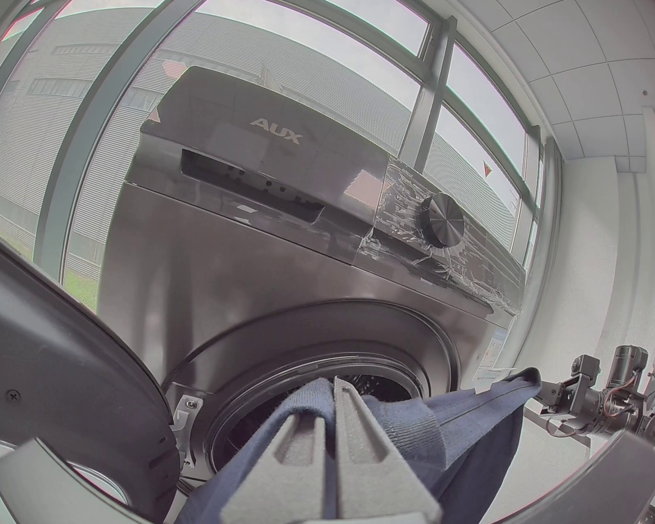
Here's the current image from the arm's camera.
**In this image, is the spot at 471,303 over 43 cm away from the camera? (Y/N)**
N

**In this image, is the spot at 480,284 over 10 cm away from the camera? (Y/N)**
Y

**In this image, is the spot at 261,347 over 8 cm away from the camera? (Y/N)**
Y

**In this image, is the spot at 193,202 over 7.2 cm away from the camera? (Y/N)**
Y

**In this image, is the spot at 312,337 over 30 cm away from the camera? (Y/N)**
N

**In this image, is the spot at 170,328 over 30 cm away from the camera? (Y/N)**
N

